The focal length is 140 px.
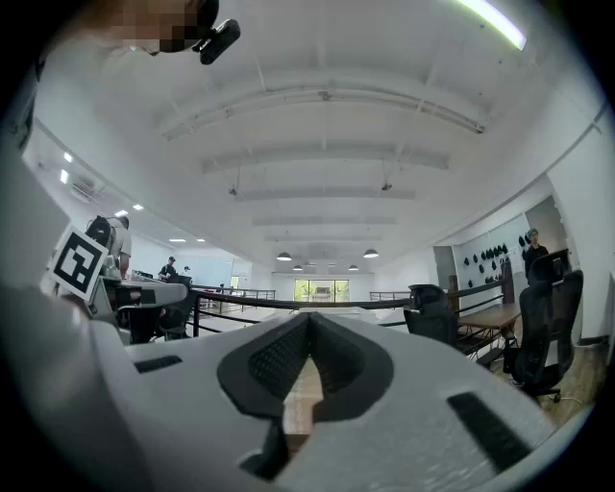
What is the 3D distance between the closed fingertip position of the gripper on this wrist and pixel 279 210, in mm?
4967

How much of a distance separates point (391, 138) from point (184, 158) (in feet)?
14.216

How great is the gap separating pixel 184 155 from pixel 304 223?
405.5 centimetres

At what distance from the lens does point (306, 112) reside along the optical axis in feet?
6.121

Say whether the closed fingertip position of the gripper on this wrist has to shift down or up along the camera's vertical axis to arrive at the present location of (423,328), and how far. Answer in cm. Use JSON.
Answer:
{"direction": "down", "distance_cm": 49.7}

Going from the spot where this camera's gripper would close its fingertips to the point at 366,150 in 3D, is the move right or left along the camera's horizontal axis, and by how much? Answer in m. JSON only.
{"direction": "right", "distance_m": 1.159}

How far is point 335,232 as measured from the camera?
5.882 metres

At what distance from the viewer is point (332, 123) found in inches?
80.09

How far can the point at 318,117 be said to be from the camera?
1.943 metres

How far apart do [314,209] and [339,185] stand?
1.279 metres

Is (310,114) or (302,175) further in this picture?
(302,175)

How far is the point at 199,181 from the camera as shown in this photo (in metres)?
3.064

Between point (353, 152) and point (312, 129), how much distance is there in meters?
0.910

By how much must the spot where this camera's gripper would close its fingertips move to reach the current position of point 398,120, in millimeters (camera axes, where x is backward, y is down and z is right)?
(-1664, -2092, 1505)

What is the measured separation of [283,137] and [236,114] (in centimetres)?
94.3

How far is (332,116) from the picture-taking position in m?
1.904

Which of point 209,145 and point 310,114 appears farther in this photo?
point 209,145

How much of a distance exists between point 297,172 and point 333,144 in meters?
1.105

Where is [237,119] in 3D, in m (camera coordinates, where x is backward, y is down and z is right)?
(-1.866, -2.067, -1.201)

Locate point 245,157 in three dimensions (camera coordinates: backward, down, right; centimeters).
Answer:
(-268.7, -181.0, -135.2)

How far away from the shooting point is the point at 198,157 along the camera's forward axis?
246.0 centimetres

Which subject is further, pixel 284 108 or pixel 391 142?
pixel 391 142

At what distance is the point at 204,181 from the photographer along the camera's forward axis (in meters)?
3.155

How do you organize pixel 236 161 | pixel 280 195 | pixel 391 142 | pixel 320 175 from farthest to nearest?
pixel 280 195
pixel 320 175
pixel 236 161
pixel 391 142

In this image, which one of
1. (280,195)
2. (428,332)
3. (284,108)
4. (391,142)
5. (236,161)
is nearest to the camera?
(428,332)

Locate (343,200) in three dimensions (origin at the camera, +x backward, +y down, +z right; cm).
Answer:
(-412.2, -122.9, 101.9)

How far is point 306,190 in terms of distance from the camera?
389.9 centimetres
